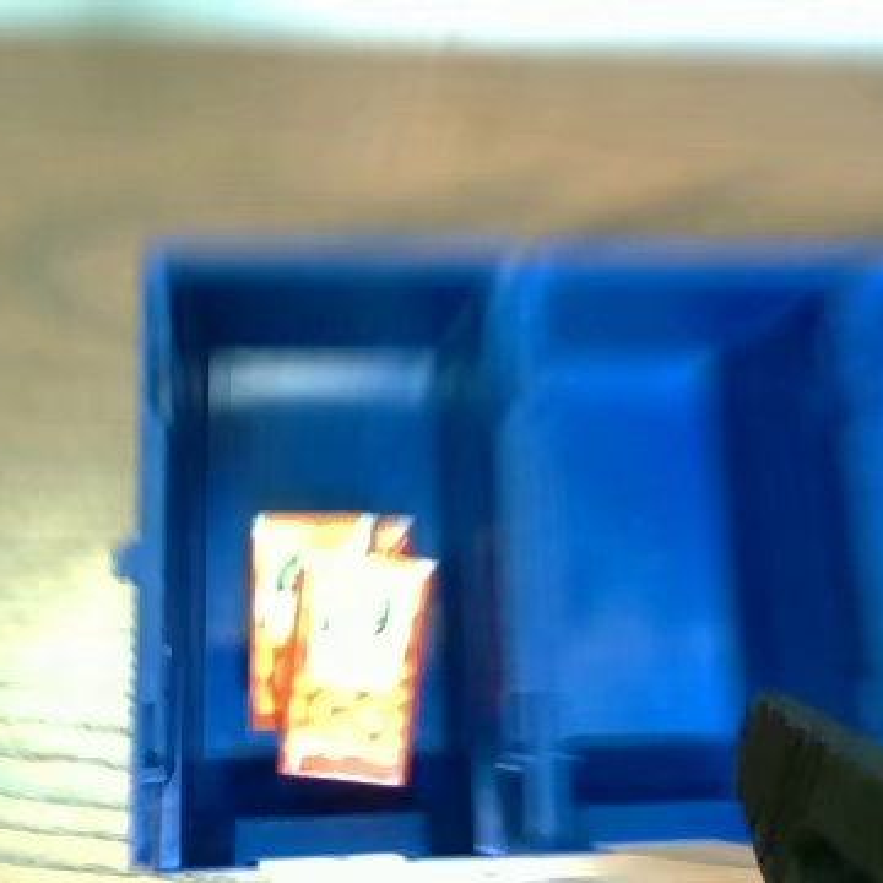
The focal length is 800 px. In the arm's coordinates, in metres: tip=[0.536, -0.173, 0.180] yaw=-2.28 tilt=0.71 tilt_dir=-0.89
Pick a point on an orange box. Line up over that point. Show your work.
Orange box: at (361, 592)
Where the gripper would land: (292, 672)
Offset right in the image: about 0.019 m
Offset up in the image: about 0.023 m
Image right, in the arm's axes = (cos(yaw), sin(yaw)) = (cos(-2.28), sin(-2.28)) = (-0.651, -0.759)
Image up, in the arm's axes = (-sin(yaw), cos(yaw)) = (0.759, -0.651)
Move = offset right * image right + offset up * image up = 0.019 * (-0.651, -0.759) + 0.023 * (0.759, -0.651) = (0.005, -0.029) m
Goal = tip + move = (0.536, -0.173) + (0.005, -0.029) = (0.541, -0.202) m
Distance to move = sqrt(0.005^2 + (-0.029)^2) = 0.029 m
Lined up before moving (within 0.02 m)? 0.029 >= 0.02, so no
